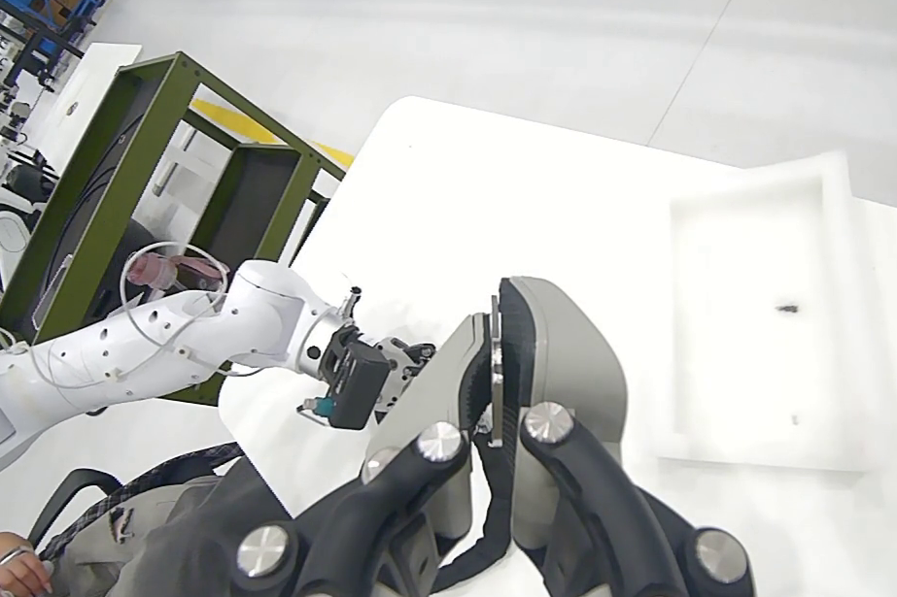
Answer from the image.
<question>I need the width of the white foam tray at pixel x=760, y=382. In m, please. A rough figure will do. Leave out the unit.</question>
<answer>0.16</answer>
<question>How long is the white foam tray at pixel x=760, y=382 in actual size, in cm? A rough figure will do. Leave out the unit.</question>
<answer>25</answer>
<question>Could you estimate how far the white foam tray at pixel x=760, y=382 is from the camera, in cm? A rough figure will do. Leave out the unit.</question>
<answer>38</answer>
